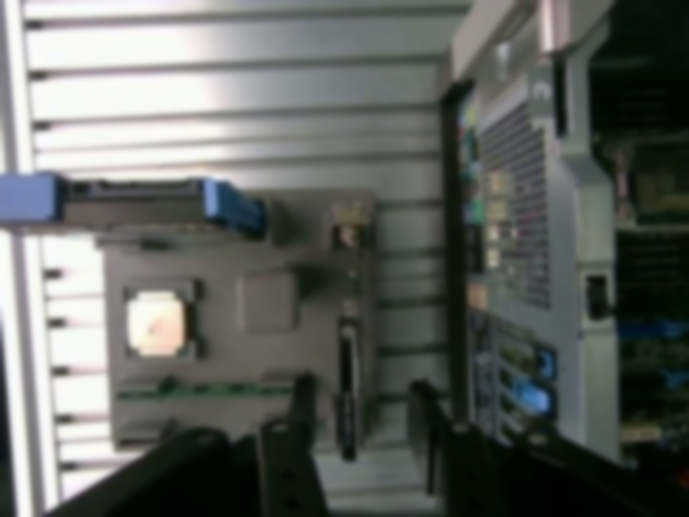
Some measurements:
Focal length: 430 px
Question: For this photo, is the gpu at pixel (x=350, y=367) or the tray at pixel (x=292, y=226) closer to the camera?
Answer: gpu

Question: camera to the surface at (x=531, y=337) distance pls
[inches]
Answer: 9.3

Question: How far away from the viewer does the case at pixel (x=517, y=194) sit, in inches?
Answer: 9.6

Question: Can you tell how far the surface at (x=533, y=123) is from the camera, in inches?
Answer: 8.6

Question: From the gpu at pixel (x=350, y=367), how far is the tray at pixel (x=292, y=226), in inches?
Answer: 5.0

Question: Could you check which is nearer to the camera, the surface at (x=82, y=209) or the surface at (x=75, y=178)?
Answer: surface at (x=82, y=209)

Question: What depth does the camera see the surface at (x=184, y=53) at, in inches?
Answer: 13.4

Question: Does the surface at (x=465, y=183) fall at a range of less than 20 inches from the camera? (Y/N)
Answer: Y

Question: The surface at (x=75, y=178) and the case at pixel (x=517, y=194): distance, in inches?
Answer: 13.2

